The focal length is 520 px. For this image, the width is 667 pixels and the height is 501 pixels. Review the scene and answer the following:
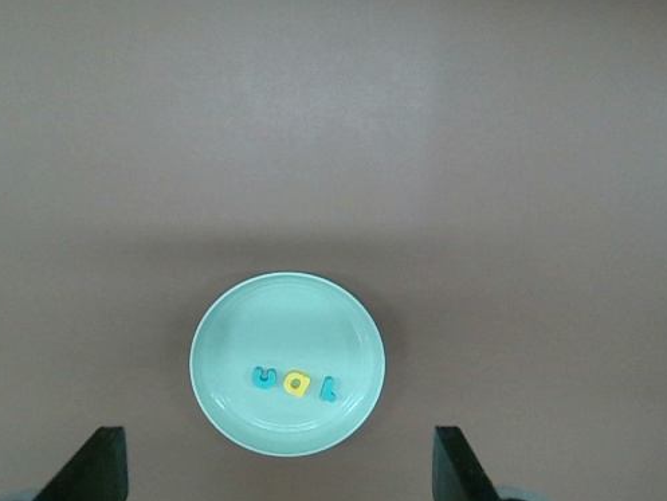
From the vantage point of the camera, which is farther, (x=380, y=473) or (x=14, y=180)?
(x=380, y=473)

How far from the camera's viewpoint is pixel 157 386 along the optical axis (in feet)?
1.811

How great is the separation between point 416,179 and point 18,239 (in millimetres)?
410

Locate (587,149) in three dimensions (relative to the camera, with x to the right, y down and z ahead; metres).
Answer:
(0.258, -0.103, 0.536)

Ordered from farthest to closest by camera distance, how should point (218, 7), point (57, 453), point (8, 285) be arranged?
point (57, 453)
point (8, 285)
point (218, 7)

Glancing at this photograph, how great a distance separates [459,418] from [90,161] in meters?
0.474

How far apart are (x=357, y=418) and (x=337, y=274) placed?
15.1 centimetres

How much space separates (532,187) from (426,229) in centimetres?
11.7

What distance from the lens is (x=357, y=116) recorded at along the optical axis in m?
0.515

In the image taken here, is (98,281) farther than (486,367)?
No

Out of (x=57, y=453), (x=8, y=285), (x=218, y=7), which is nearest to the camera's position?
(x=218, y=7)

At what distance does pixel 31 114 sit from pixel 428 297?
17.33 inches

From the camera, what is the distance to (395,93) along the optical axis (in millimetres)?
514

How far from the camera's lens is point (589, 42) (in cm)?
51.6

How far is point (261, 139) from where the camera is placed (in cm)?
51.3

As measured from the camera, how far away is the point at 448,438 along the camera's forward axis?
140 mm

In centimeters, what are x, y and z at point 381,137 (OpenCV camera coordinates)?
(4.8, -11.3, 52.0)

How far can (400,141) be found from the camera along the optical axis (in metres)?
0.522

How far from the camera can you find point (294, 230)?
0.532 meters

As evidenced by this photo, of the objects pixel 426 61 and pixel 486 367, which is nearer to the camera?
pixel 426 61

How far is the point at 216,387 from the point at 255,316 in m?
0.086

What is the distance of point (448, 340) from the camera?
0.562 metres

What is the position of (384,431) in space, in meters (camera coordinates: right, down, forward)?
(0.056, 0.199, 0.577)
